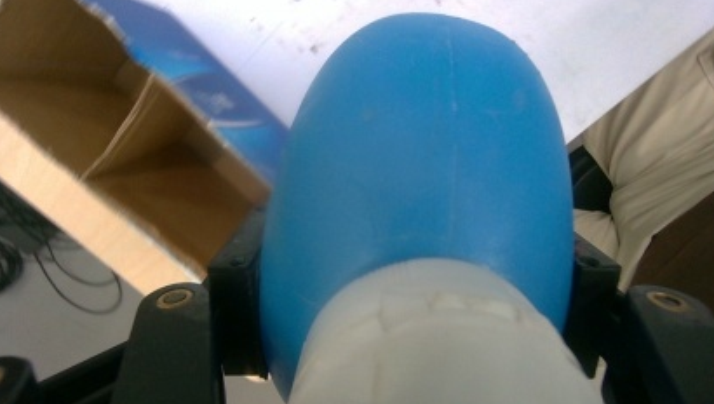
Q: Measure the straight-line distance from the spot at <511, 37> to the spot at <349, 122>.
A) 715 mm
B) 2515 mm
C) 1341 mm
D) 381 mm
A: D
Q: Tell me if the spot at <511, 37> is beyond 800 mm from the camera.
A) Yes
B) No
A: B
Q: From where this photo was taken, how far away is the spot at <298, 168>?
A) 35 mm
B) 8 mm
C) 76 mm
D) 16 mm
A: C
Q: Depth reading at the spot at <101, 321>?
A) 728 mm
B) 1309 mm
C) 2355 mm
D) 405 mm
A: B
